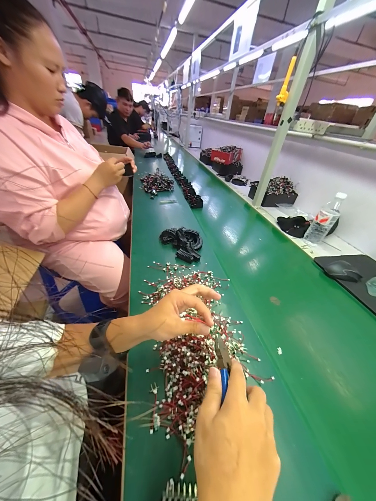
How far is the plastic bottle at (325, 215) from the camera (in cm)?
73.6
